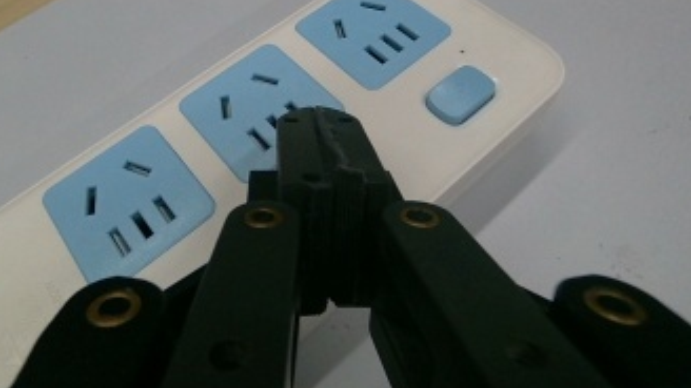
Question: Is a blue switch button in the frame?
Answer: Yes

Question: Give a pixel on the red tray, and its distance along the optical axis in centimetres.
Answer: I'd need a view that shows the red tray, and this one doesn't.

